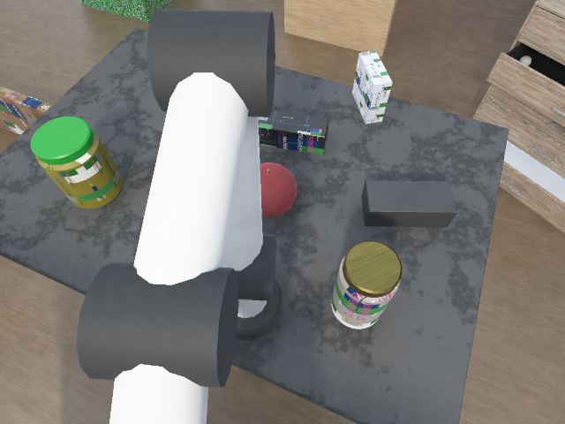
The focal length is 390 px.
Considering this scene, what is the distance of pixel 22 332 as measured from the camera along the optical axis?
1410 mm

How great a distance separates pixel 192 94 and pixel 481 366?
1.454 meters

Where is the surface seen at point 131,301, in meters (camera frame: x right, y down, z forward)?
(-0.076, 0.045, 0.197)

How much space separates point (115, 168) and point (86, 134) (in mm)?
80

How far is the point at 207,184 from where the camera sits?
0.716 feet

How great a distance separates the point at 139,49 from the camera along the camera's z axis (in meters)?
0.781

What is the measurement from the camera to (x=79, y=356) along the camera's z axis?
19.5cm

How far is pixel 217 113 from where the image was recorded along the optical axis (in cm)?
22.6

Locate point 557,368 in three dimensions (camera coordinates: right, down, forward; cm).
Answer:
(93.7, 53.4, 132.2)

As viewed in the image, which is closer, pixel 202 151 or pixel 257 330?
pixel 202 151

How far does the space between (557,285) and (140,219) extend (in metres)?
1.578

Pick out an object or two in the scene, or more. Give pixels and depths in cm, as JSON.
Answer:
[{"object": "box", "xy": [408, 203], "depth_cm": 52.6}, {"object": "jar", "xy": [365, 283], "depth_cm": 38.1}]

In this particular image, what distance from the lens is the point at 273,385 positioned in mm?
1305

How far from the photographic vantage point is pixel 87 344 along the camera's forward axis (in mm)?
192

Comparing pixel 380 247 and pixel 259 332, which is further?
pixel 259 332

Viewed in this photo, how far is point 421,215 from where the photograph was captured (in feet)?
1.724

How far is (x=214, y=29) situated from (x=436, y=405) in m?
0.434

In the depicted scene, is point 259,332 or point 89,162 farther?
point 89,162
